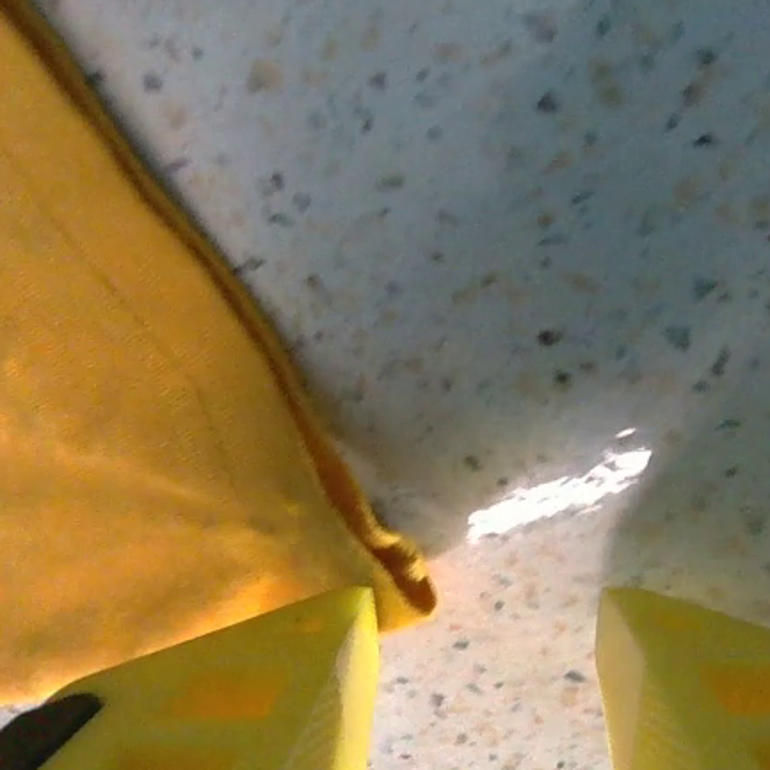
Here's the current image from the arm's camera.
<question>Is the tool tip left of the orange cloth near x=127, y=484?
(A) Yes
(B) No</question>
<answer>(B)</answer>
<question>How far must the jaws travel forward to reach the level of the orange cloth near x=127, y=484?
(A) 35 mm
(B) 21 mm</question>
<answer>(B)</answer>
